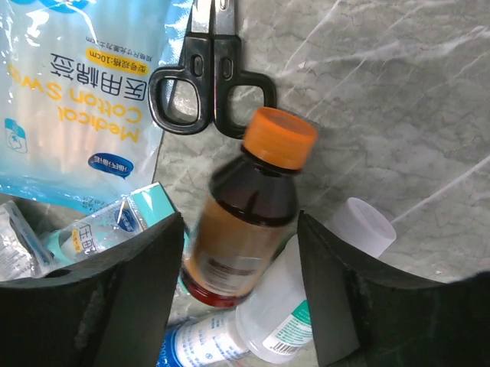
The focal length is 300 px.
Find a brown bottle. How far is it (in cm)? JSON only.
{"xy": [250, 206], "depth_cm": 12.7}
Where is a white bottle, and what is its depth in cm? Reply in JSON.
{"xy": [272, 317], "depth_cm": 15.8}
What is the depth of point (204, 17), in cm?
13.0
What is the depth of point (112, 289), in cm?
7.2
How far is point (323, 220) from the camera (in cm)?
17.5
